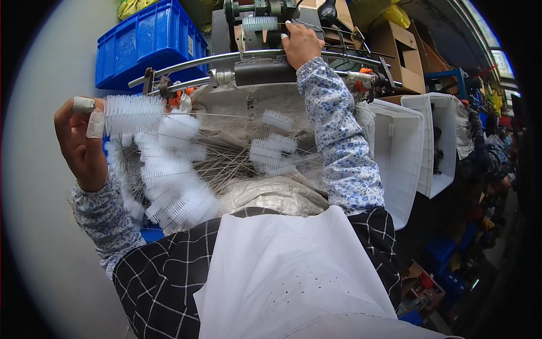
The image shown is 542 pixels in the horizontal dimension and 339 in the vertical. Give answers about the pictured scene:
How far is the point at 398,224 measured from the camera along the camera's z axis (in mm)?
723

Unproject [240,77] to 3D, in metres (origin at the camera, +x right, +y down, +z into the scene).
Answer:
(-0.047, -0.172, 0.278)

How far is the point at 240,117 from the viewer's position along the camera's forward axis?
414 mm

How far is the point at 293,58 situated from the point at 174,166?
31.4 cm

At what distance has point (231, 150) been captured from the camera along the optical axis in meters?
0.443

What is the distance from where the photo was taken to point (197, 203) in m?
0.324

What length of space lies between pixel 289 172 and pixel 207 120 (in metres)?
0.243

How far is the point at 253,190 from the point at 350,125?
235mm

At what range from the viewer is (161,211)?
0.330m

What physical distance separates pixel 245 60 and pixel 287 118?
18.5cm

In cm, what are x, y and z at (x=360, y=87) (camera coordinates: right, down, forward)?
(25.5, -22.8, 37.6)

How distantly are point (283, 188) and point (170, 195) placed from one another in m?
0.248

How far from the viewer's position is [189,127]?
1.001 ft

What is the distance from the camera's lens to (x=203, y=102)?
1.264ft

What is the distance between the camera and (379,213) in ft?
0.675

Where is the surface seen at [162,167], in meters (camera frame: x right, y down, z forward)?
(-0.221, -0.012, 0.324)

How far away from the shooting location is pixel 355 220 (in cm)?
21.2
